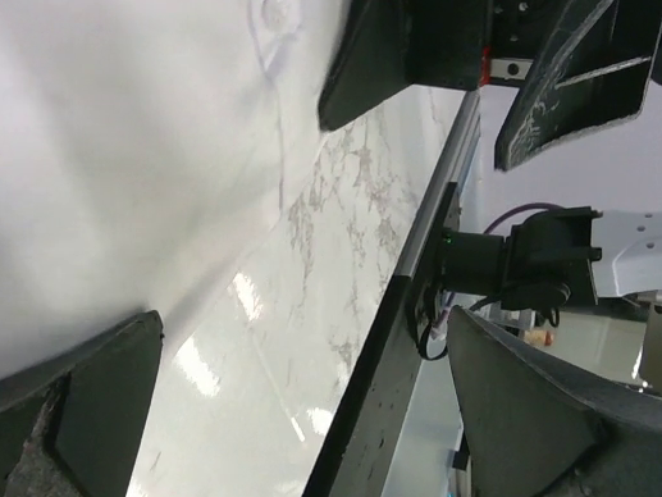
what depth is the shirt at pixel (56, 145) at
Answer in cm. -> 12
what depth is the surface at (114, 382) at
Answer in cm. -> 11
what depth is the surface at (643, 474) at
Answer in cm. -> 6
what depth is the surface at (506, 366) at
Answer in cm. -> 10
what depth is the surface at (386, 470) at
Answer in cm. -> 43
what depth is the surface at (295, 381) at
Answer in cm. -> 26
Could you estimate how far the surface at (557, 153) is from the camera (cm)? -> 72
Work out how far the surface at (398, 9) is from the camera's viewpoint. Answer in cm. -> 25
